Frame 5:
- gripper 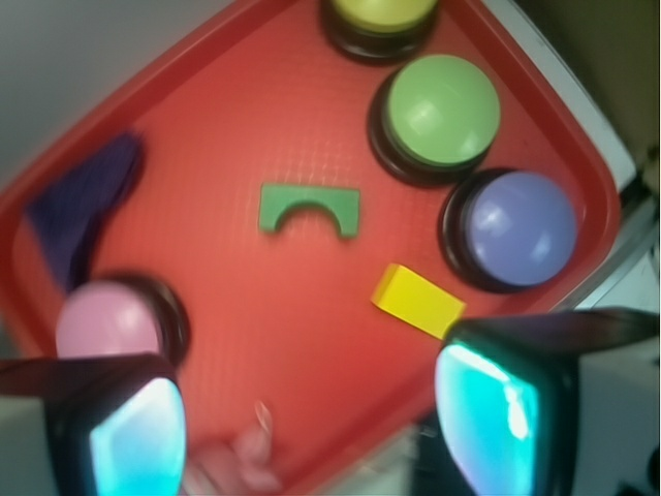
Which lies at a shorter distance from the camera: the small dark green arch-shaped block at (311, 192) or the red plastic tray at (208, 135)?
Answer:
the small dark green arch-shaped block
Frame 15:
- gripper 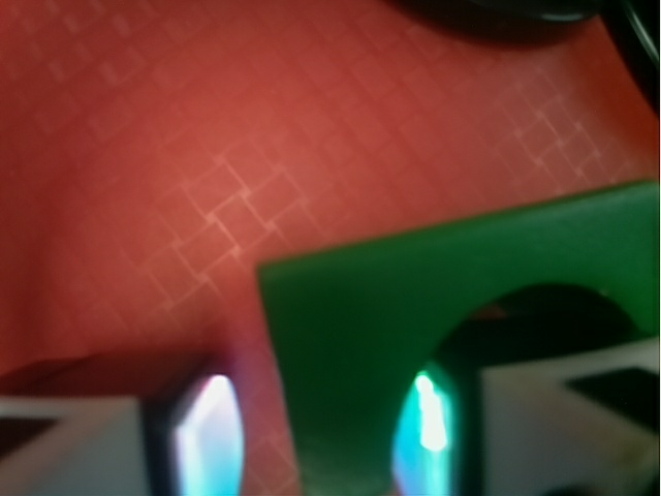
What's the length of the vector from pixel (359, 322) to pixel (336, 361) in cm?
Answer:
0.9 cm
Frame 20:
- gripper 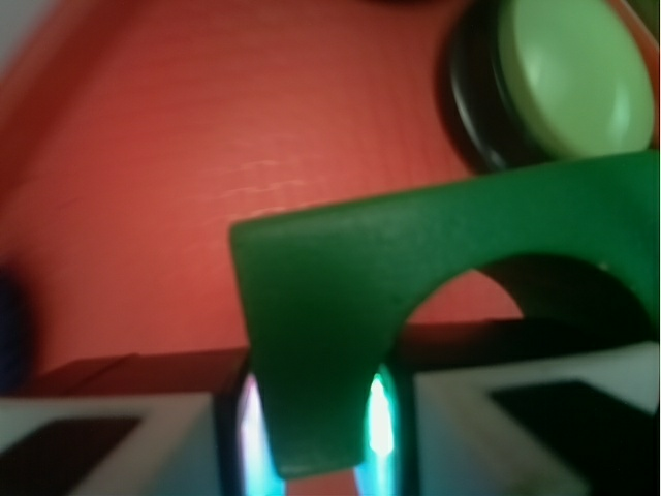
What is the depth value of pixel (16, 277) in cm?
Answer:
11.1 cm
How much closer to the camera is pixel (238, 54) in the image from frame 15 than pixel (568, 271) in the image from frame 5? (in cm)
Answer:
15.8 cm
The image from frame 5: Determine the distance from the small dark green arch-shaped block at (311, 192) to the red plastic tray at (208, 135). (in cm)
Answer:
9.5 cm
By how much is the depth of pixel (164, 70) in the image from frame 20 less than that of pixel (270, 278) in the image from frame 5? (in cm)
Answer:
12.5 cm
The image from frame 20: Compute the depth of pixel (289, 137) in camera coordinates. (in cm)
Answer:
12.2 cm
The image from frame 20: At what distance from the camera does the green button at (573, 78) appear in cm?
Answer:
9.9 cm
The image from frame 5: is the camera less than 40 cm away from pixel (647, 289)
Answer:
yes
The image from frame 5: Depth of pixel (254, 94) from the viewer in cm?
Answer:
24.4 cm
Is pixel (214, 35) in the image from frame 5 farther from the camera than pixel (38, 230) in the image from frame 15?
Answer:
yes
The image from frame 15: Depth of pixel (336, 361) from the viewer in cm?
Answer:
6.4 cm
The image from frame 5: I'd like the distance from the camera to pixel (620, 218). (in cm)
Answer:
23.8 cm
